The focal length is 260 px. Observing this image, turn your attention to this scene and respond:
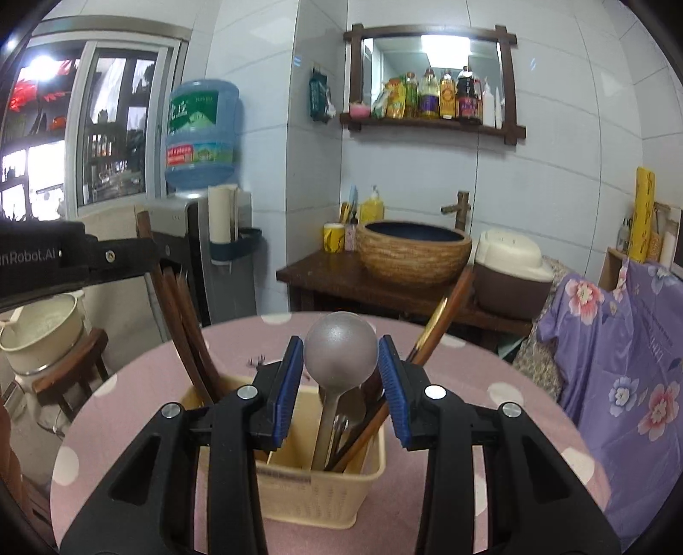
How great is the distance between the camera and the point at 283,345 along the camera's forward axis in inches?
18.78

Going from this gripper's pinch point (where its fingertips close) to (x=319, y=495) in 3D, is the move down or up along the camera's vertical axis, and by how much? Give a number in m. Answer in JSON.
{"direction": "down", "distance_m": 0.109}

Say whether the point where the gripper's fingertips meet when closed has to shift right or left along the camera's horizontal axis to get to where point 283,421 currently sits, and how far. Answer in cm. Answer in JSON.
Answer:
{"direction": "left", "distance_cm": 1.9}

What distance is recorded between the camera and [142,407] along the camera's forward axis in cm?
28.0

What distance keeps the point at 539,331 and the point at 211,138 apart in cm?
112.2

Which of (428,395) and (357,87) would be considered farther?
(357,87)

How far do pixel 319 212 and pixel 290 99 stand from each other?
0.473m

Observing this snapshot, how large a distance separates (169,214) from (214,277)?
26.1 centimetres

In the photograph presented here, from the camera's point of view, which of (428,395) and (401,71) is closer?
(428,395)

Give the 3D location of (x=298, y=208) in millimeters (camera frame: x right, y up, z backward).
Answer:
(-150, 243, -912)

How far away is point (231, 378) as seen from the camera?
0.606 ft

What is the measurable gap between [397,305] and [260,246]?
0.548m

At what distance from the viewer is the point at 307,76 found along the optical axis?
749 mm

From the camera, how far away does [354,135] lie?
1057 mm

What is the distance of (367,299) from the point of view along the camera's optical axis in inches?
29.03

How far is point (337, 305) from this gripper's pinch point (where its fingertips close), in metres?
0.751

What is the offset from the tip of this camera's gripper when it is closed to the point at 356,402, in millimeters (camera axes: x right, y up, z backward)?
(10, -46, -28)

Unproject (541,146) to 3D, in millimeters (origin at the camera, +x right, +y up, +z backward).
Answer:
(808, 522, -725)

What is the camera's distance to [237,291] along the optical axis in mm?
935

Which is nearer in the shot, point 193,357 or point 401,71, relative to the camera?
point 193,357

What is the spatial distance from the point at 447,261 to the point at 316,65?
0.875 metres

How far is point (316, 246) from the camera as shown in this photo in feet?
3.511

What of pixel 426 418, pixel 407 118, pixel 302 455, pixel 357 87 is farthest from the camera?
pixel 357 87

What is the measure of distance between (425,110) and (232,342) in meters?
0.995

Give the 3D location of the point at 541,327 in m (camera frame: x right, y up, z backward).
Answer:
(0.536, -0.137, -0.540)

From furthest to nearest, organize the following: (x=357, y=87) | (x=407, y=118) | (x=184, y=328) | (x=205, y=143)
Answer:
(x=357, y=87)
(x=407, y=118)
(x=205, y=143)
(x=184, y=328)

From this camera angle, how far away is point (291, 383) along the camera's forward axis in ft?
0.298
